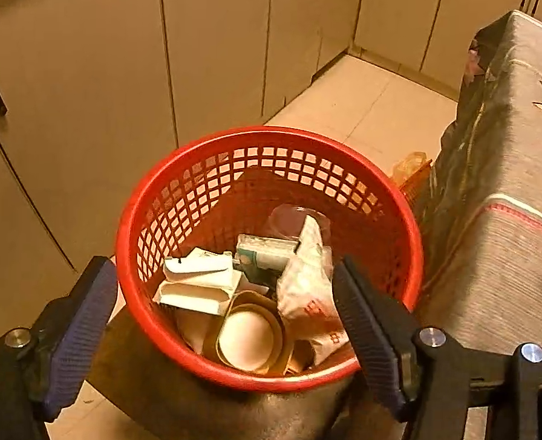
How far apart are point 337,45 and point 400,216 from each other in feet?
4.75

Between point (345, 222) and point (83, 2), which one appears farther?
point (83, 2)

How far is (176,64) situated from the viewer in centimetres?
74.0

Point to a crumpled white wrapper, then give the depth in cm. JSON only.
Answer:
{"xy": [307, 295], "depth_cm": 22.7}

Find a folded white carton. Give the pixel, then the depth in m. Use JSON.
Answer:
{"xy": [201, 283], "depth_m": 0.254}

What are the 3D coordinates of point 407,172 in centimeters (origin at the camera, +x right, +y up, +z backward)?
(42.8, 13.6, -110.3)

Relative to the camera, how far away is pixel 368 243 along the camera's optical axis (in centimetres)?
31.0

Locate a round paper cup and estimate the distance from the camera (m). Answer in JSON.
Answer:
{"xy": [250, 334], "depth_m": 0.298}

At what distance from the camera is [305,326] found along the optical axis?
0.25 metres

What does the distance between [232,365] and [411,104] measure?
1485 mm

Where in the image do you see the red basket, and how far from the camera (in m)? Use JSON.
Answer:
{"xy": [386, 246], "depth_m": 0.283}

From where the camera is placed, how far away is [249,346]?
0.962ft

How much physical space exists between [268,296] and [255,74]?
898 mm

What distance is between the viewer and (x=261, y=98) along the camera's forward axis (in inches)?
45.66

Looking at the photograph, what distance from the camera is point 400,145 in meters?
1.32

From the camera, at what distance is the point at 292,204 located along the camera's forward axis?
0.35m

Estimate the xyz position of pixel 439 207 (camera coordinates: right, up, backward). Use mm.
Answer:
(172, 8, -352)

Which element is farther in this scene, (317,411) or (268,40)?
(268,40)

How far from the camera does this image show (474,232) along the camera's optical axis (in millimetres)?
190

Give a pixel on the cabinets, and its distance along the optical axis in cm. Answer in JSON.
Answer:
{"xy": [83, 77], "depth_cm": 55.2}

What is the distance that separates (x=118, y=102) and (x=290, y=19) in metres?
0.66

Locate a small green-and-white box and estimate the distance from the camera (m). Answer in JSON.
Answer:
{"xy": [265, 252], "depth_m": 0.295}

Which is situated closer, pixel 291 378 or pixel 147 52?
pixel 291 378
